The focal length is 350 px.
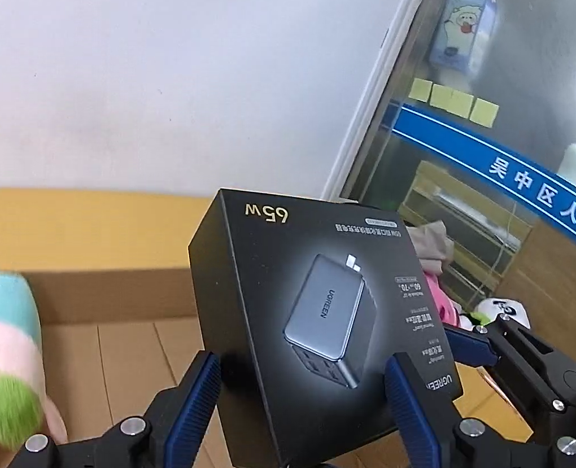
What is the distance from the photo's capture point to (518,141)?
0.756 metres

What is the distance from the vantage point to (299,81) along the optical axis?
2.914 feet

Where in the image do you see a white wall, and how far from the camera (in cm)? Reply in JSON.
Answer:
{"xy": [131, 45], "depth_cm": 62.0}

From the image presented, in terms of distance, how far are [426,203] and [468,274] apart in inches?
10.03

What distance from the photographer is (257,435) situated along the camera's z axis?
0.094m

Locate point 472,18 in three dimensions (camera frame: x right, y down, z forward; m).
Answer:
(0.567, -0.699, 0.829)

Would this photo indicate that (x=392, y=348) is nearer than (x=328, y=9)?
Yes

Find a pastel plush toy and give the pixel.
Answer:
[1,355]

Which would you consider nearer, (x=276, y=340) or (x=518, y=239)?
(x=276, y=340)

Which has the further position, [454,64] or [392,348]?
[454,64]

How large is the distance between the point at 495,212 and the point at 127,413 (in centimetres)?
92.3

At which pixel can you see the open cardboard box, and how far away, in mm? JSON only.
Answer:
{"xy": [120, 344], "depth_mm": 370}

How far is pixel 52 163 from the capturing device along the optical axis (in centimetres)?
65.2

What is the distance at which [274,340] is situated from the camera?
0.332 feet

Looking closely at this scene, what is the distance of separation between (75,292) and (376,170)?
1007 millimetres

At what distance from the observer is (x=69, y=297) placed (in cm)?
35.9

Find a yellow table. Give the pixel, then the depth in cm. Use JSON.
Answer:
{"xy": [18, 226], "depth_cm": 49.6}

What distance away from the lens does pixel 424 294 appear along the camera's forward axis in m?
0.137

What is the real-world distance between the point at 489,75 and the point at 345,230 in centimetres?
99.7

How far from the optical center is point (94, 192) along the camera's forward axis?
720 millimetres

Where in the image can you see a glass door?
(554, 101)

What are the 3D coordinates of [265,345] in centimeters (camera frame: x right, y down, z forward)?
(-0.7, 3.3, 9.9)

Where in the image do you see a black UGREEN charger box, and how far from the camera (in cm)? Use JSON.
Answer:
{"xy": [300, 322], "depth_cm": 10.4}
